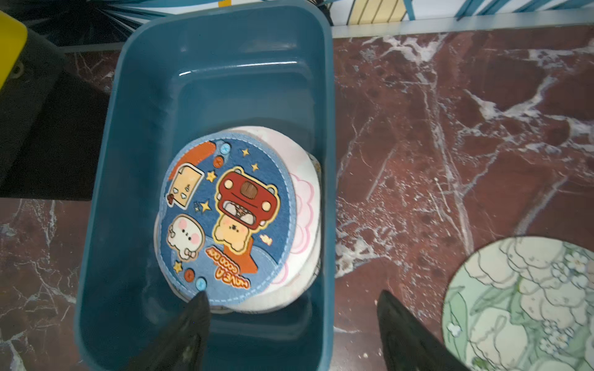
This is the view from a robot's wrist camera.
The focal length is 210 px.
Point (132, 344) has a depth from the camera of 21.6 cm.
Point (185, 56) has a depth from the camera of 27.9 cm.
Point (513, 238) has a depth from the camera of 21.2 cm.
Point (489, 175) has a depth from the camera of 22.6 cm.
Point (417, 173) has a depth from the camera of 23.9 cm.
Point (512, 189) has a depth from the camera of 22.0 cm.
